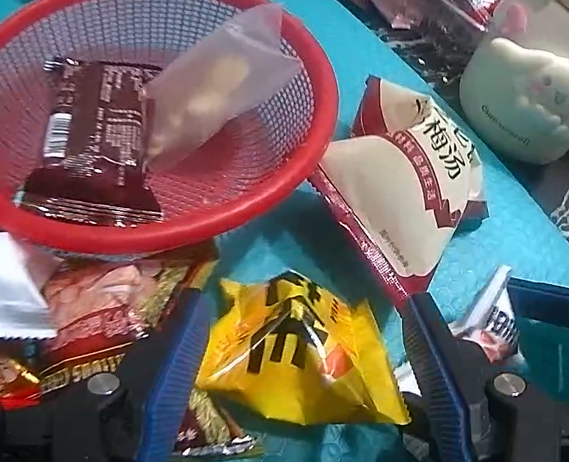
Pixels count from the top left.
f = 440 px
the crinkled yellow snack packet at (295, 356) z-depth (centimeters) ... 13.6
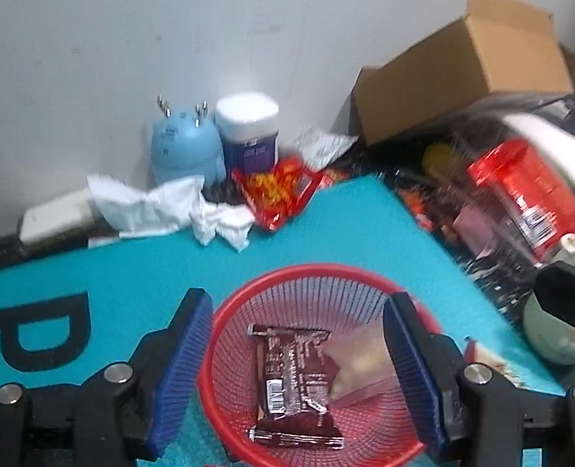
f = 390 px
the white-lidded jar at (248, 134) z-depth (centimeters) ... 42.8
